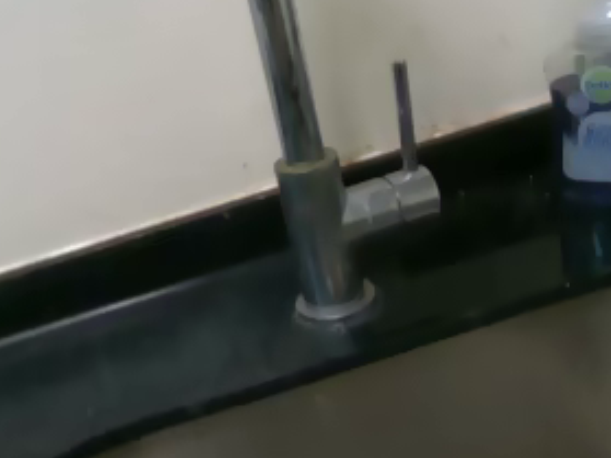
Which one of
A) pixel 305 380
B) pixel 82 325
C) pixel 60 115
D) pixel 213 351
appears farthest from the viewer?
pixel 82 325

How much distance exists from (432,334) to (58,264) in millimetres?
249

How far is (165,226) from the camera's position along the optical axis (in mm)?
486

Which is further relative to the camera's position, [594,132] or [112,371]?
[594,132]

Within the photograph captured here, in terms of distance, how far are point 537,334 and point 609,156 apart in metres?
0.141

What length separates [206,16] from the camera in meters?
0.460

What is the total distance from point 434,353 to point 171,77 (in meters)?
0.238

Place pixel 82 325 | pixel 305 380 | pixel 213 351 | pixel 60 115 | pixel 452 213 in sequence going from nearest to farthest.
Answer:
pixel 305 380, pixel 213 351, pixel 60 115, pixel 82 325, pixel 452 213

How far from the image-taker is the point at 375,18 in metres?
0.496

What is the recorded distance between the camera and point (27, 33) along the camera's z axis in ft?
1.418

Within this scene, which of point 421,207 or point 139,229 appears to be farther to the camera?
point 139,229

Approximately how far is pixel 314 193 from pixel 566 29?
9.89 inches

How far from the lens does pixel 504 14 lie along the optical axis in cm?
52.2

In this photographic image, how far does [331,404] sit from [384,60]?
0.793ft

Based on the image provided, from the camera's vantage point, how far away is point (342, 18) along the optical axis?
48.9 cm

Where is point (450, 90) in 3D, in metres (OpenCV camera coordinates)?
(0.100, -0.098, 0.530)

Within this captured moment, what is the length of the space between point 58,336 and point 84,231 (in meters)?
0.075

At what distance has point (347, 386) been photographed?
400mm

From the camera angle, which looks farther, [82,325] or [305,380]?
[82,325]

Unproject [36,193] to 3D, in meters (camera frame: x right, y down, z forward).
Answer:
(-0.182, -0.024, 0.467)

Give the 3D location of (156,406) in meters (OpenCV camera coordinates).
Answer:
(-0.082, 0.098, 0.387)

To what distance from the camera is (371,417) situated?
1.347 feet

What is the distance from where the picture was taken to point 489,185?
1.808 ft
